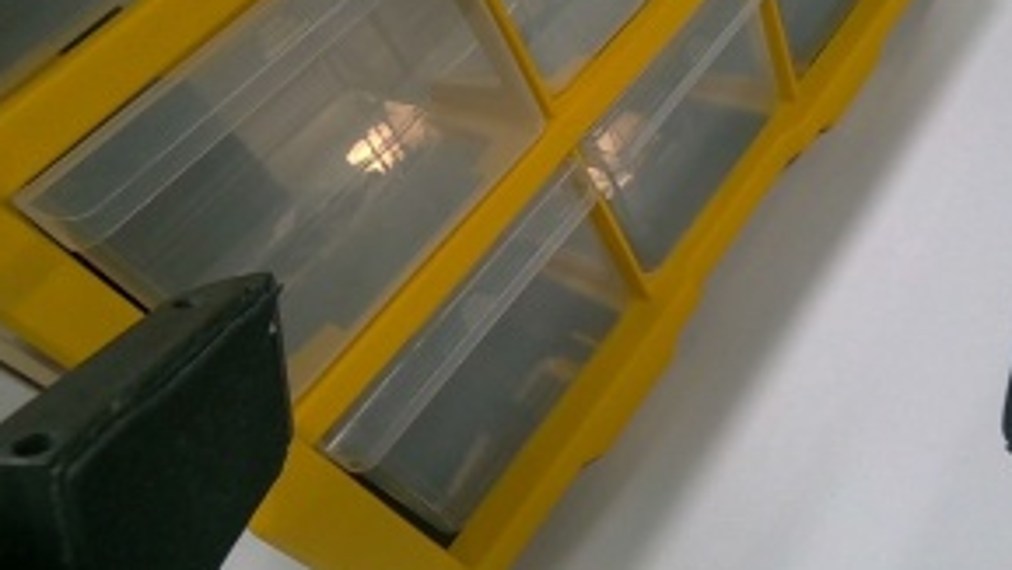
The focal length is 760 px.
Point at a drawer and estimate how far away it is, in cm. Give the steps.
Pixel: (299, 162)
Opposite edges: (145, 303), (490, 22)
Span in the image = sqrt((490 - 145)^2 + (303 - 22)^2) = 445 px
Actual span: about 11.5 cm
Depth = focal length * actual span / span in the image = 760 * 11.5 / 445 = 19.6 cm
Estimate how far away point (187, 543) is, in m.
0.072
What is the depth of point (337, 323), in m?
0.203
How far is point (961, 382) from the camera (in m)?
0.259
